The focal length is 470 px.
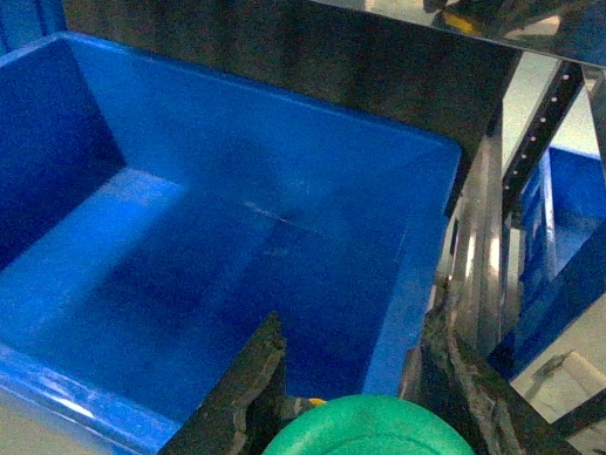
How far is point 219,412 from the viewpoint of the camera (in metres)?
0.069

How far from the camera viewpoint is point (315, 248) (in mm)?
544

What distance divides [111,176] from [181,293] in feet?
0.701

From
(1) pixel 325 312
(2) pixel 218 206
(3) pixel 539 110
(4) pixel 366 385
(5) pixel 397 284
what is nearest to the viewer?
(4) pixel 366 385

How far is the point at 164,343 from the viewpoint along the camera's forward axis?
1.483 ft

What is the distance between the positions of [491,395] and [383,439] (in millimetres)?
18

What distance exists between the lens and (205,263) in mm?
520

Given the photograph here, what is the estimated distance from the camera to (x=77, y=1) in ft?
1.734

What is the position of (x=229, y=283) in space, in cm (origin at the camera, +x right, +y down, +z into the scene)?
(-7.9, 6.0, 50.5)

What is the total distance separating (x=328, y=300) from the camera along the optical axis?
0.496 meters

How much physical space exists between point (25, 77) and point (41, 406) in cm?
38.4

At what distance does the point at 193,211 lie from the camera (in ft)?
1.883

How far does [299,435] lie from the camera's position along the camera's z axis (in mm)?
71

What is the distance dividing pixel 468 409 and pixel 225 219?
1.676 feet

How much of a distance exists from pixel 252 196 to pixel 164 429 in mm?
363

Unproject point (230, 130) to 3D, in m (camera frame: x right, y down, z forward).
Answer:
(-0.081, -0.108, 0.522)

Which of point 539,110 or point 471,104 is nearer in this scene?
point 471,104

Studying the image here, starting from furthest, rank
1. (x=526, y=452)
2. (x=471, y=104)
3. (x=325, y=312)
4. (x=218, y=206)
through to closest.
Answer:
(x=218, y=206) → (x=325, y=312) → (x=471, y=104) → (x=526, y=452)

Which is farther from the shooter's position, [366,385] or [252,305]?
[252,305]

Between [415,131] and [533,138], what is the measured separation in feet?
1.645

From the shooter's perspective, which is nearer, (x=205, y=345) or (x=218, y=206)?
(x=205, y=345)

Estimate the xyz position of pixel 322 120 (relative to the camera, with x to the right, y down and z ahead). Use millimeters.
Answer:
(20, -107, 468)

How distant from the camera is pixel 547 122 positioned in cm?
79.9
